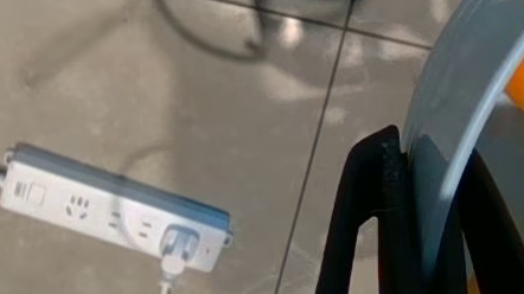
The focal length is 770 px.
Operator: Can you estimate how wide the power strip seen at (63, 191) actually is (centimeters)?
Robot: roughly 6.3 centimeters
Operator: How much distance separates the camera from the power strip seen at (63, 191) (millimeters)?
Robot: It's roughly 718 millimeters from the lens.
